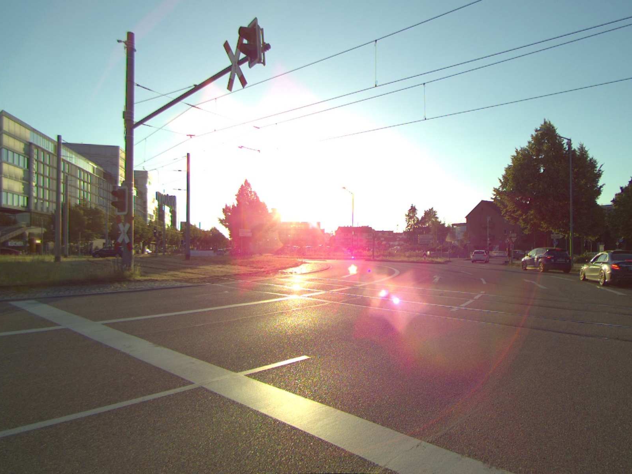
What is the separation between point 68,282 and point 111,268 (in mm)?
1395

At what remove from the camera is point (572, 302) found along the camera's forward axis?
9.66m

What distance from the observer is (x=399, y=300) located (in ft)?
32.7

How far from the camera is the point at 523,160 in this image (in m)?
32.2

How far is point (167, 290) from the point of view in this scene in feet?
37.4

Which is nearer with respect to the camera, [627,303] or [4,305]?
[4,305]

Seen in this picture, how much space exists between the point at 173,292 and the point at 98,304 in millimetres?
2234

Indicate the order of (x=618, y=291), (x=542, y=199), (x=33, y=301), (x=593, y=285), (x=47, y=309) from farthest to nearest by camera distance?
(x=542, y=199)
(x=593, y=285)
(x=618, y=291)
(x=33, y=301)
(x=47, y=309)

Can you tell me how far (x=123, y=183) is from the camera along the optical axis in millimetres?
14180

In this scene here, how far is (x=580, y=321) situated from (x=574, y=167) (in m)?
30.6

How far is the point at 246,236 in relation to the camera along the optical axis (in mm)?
80778

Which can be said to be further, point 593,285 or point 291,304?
point 593,285

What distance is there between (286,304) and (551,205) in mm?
29041

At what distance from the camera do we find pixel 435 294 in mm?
10922

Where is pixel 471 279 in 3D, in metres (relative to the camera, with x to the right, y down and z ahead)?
(6.30, 1.67, 15.43)

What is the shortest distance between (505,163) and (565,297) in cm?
2700

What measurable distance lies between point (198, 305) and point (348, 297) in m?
3.72

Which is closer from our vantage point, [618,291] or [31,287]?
[31,287]

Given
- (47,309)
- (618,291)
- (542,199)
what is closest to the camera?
(47,309)

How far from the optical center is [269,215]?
263 feet

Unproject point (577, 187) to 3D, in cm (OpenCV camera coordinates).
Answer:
(2231, -407, 3190)

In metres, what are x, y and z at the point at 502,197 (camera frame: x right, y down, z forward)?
(16.56, -3.41, 33.62)

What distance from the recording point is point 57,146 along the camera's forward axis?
28677 millimetres
